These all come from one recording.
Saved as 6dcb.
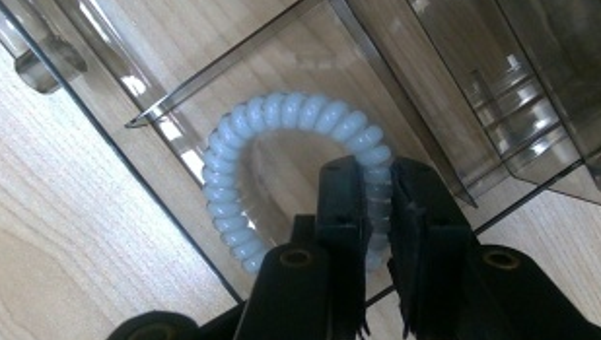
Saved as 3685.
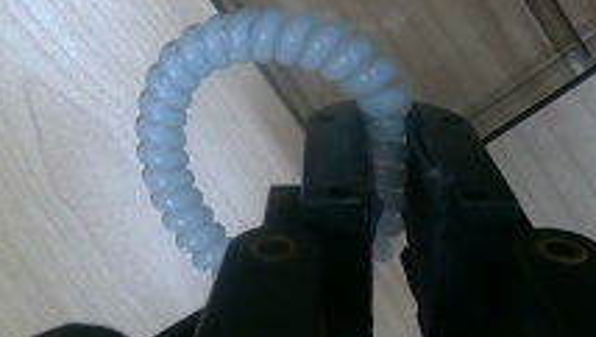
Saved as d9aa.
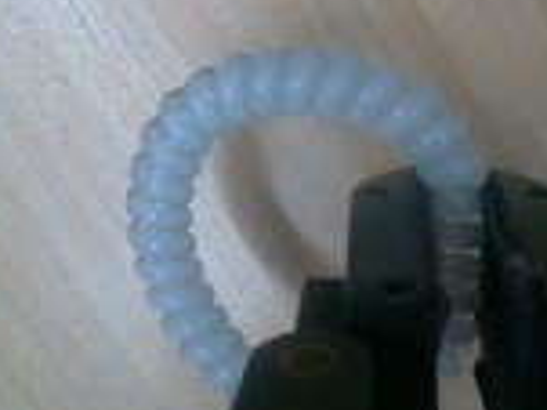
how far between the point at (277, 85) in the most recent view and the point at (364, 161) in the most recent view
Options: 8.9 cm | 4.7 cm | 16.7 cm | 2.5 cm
4.7 cm
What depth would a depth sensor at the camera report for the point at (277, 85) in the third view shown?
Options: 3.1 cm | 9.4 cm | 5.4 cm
9.4 cm
